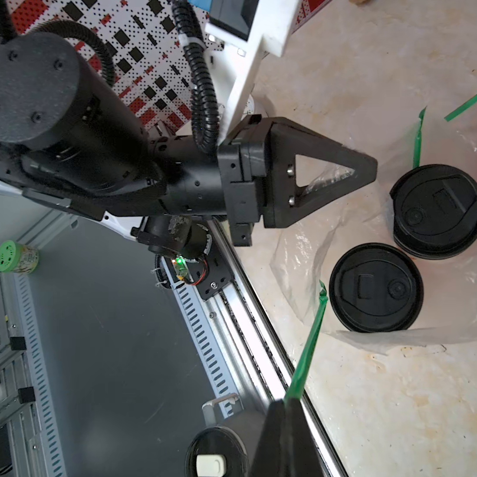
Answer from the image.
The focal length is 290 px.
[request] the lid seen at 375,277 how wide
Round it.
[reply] 9 centimetres
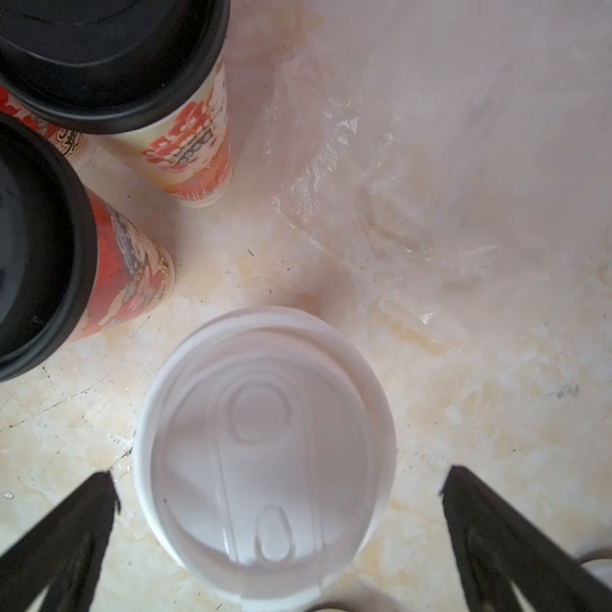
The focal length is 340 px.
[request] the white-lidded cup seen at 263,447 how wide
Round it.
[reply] 8 centimetres
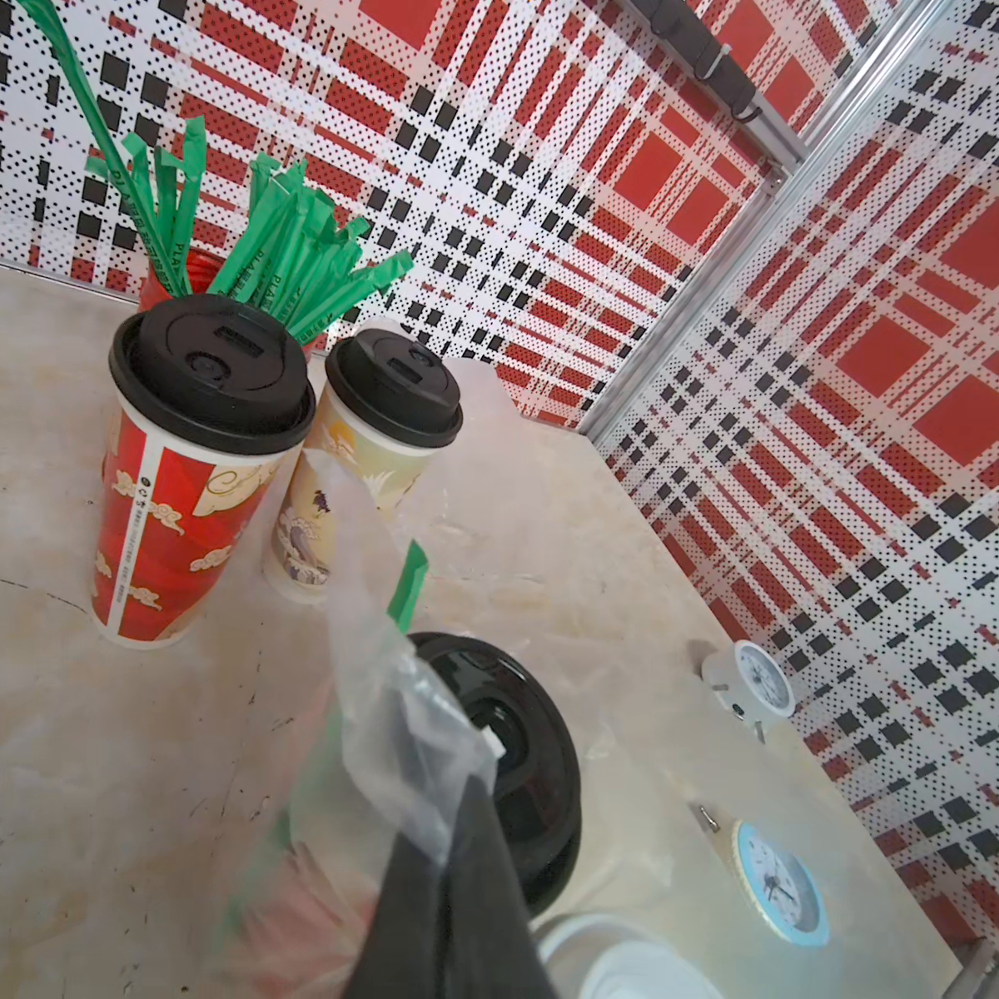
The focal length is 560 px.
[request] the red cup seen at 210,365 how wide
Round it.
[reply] 8 centimetres
